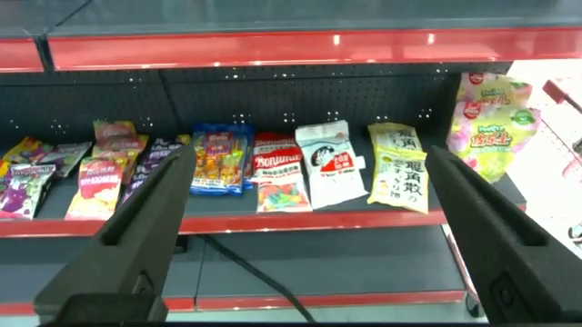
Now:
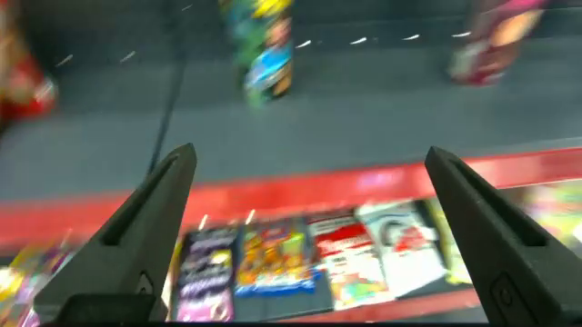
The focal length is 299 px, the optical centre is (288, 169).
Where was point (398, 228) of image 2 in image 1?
[330, 153]
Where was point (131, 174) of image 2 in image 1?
[38, 25]
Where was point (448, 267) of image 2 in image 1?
[370, 189]
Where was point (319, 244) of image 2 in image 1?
[256, 160]
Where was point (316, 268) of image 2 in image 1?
[248, 179]
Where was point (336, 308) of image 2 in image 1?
[258, 212]
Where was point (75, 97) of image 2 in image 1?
out of view
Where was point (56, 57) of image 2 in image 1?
out of view
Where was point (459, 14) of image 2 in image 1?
out of view
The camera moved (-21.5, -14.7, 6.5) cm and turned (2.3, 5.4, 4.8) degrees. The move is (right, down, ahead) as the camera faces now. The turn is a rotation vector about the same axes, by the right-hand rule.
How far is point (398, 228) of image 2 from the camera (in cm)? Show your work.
Match in image 1: (330, 153)
Lens distortion: small
With the camera's turn undone = (330, 153) rotated by (-2.3, -5.4, -4.8) degrees = (301, 163)
Shift in x = 301 − 398 = -97 px
Pixels from centre = 301 − 288 = 13 px
Depth = (focal length × move right − pixels from centre × move ahead) ÷ shift = (299 × (-21.5) − 13 × 6.5) ÷ (-97) = (-6428.5 − 84.5) ÷ (-97) = -6513 ÷ (-97) = 67.1 cm
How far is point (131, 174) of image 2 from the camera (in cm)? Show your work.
Match in image 1: (38, 25)
Lens distortion: small
With the camera's turn undone = (38, 25) rotated by (-2.3, -5.4, -4.8) degrees = (-21, 51)
Shift in x = -21 − 131 = -152 px
Pixels from centre = -21 − 288 = -309 px
Depth = (focal length × move right − pixels from centre × move ahead) ÷ shift = (299 × (-21.5) − (-309) × 6.5) ÷ (-152) = (-6428.5 − (-2008.5)) ÷ (-152) = -4420 ÷ (-152) = 29.1 cm
